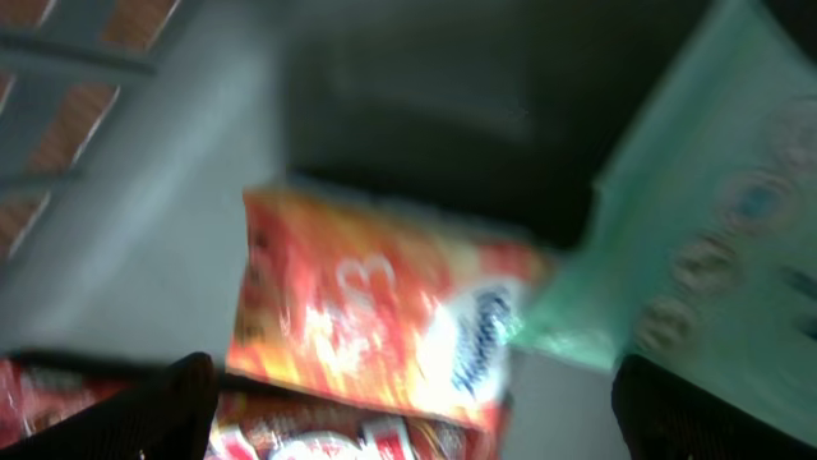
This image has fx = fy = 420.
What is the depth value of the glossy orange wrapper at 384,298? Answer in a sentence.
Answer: The depth of the glossy orange wrapper at 384,298 is 9.6 cm.
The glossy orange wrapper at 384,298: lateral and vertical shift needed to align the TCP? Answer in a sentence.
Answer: Getting the TCP in line with the glossy orange wrapper at 384,298 takes 0.5 cm to the left and 1.6 cm up.
